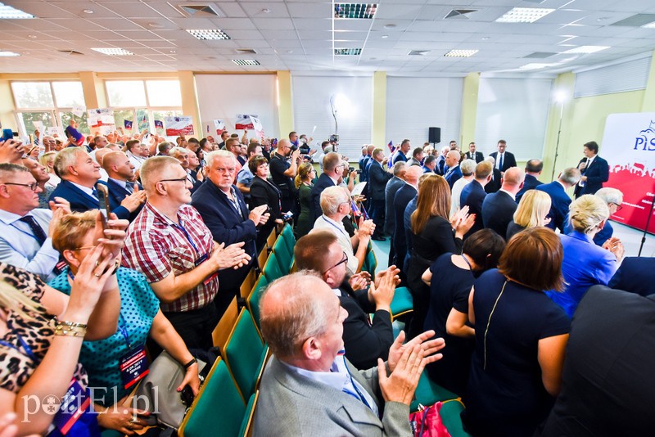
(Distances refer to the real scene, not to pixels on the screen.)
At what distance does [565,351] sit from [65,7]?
7075 millimetres

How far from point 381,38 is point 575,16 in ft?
10.7

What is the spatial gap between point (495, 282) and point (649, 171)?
7.51 metres

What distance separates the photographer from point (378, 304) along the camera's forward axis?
5.16ft

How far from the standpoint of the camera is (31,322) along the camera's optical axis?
87 centimetres

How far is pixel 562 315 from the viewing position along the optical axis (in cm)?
121

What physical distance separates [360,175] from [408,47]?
11.1 feet

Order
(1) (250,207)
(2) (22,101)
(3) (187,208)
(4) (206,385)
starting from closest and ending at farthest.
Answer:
(4) (206,385) → (3) (187,208) → (1) (250,207) → (2) (22,101)

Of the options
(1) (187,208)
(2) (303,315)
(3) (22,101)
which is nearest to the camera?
(2) (303,315)

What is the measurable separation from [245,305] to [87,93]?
12.5 m

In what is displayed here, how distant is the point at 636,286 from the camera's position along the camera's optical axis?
4.84 ft

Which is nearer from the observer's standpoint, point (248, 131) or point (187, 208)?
point (187, 208)

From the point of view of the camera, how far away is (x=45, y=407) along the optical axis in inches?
31.9

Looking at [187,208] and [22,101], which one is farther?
[22,101]

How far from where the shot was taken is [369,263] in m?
2.99

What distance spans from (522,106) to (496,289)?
40.5 ft

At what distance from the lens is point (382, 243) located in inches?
217

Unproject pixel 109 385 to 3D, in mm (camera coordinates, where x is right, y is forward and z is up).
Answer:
(-906, 1251, -692)

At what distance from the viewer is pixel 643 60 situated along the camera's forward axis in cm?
739

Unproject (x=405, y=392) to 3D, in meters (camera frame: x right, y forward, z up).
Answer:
(0.26, 1.02, -0.59)

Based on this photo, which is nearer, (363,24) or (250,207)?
(250,207)

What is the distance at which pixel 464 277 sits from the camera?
1.71 m

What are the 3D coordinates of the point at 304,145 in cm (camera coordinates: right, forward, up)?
(-66, 881, 214)
